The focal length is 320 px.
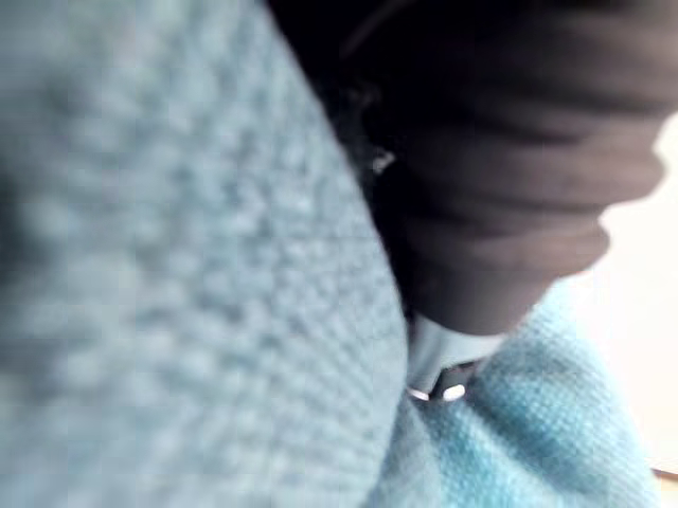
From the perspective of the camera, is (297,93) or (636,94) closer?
(297,93)

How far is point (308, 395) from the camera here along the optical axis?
0.075 m

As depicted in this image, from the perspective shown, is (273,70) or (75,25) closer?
(75,25)

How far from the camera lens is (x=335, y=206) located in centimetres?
8.7

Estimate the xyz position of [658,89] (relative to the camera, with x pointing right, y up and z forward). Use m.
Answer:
(0.091, 0.051, 0.092)

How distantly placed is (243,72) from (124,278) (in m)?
0.030

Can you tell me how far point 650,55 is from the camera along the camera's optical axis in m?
0.086

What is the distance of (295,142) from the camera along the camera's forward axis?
68 mm

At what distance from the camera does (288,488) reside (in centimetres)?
6.8

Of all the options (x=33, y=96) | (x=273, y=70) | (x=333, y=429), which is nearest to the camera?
(x=33, y=96)

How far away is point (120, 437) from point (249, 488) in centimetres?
3.6

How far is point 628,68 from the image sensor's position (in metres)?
0.088

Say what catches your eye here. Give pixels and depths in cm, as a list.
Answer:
- blue cushion [159, 265]: 3.3 cm

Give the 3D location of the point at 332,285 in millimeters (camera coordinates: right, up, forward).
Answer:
(-4, -6, 85)

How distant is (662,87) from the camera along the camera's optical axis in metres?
0.091

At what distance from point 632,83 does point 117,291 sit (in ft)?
0.431

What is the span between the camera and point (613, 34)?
0.084 metres
